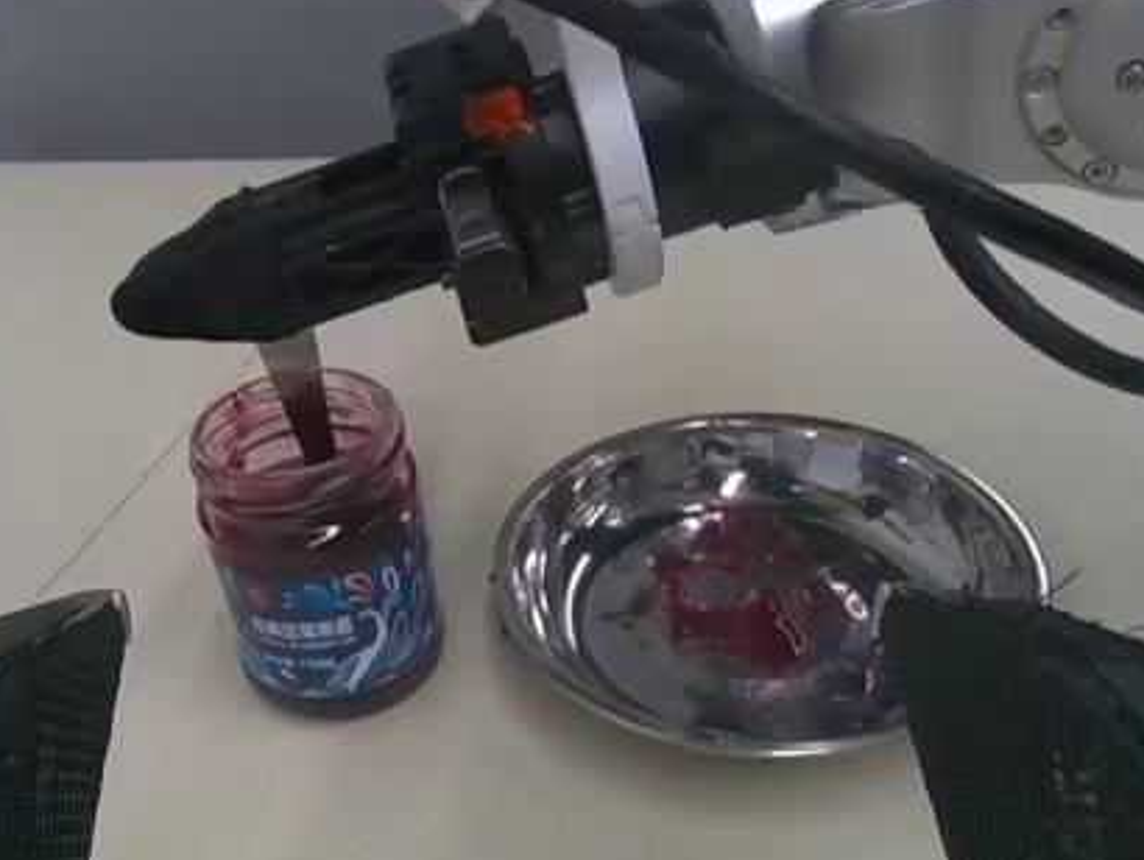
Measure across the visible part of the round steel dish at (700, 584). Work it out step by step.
Real size: about 13.8 cm
Endpoints: (492, 584), (1047, 584)
Size in pixels = 1047 - 492 = 555 px
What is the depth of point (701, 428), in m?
0.339
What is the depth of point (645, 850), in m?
0.252
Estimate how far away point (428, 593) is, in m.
0.292
